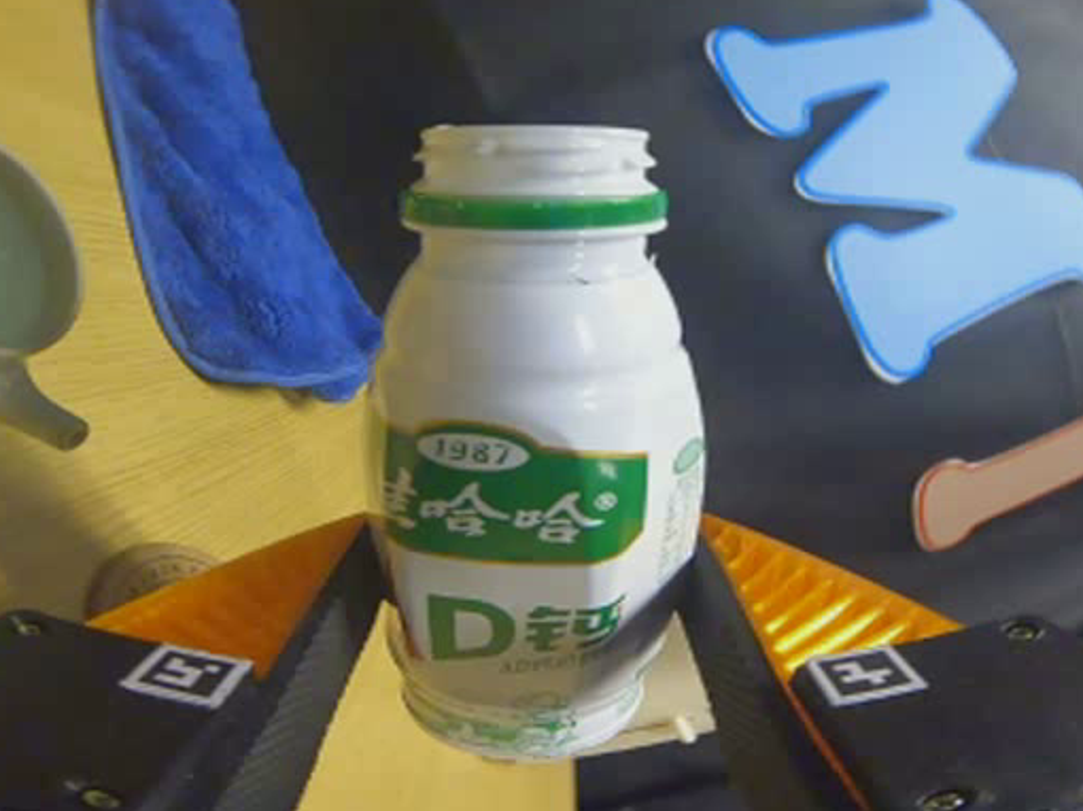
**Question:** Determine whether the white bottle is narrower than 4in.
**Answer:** yes

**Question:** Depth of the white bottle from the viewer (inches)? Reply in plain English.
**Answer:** The white bottle has a depth from the camera of 3.9in.

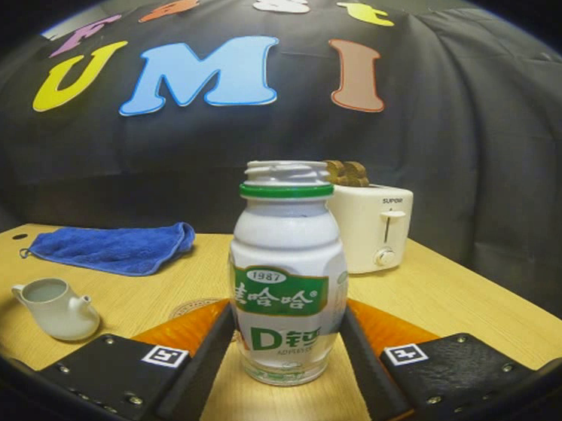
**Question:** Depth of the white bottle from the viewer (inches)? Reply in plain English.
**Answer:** The white bottle has a depth from the camera of 3.9in.

